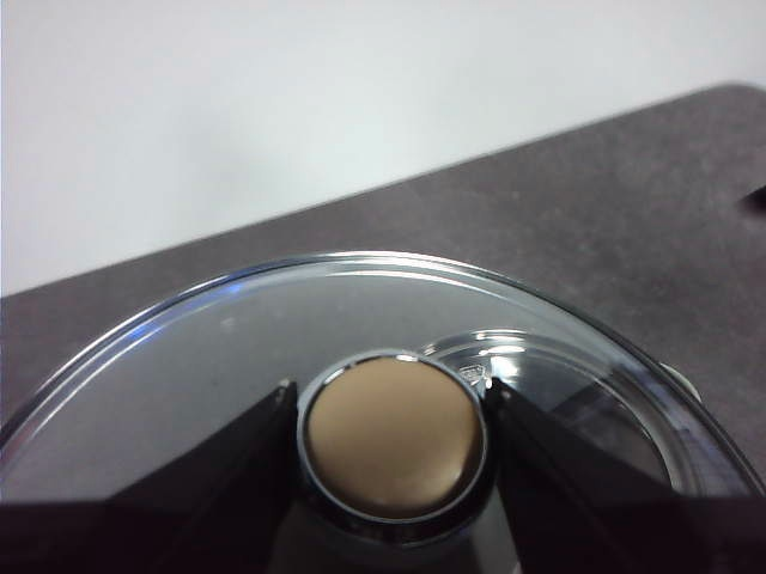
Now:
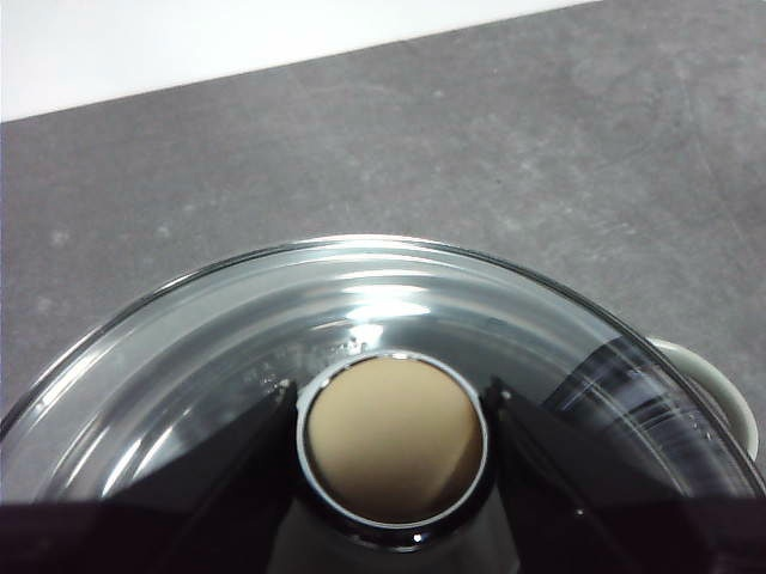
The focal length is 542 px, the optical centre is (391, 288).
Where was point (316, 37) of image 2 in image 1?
[425, 159]
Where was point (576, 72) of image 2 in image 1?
[620, 171]
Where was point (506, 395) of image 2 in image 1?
on the gripper
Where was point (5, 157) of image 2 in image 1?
[231, 256]
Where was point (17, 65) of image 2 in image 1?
[237, 196]
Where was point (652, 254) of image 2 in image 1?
[676, 308]
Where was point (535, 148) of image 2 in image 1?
[589, 234]
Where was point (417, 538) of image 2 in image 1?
moved
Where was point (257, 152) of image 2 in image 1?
[392, 245]
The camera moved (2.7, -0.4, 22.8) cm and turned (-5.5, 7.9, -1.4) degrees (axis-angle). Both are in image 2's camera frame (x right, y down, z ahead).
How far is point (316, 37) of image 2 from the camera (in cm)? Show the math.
Match in image 1: (425, 159)
Lens distortion: small
With the camera's turn undone = (425, 159) rotated by (5.5, -7.9, 1.4) degrees = (354, 102)
Disparity in y = 102 - 37 = 65 px
Pixels from centre = 102 - 288 = -186 px
Depth = (focal length * move down - pixels from centre * move ahead) / disparity = (542 * (-0.4) - (-186) * 22.8) / 65 = (-216.8 - (-4240.8)) / 65 = 4024 / 65 = 61.9 cm
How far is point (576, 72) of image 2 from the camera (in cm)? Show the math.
Match in image 1: (620, 171)
Lens distortion: small
With the camera's turn undone = (620, 171) rotated by (5.5, -7.9, 1.4) degrees = (544, 127)
Disparity in y = 127 - 72 = 55 px
Pixels from centre = 127 - 288 = -161 px
Depth = (focal length * move down - pixels from centre * move ahead) / disparity = (542 * (-0.4) - (-161) * 22.8) / 55 = (-216.8 - (-3670.8)) / 55 = 3454 / 55 = 62.8 cm
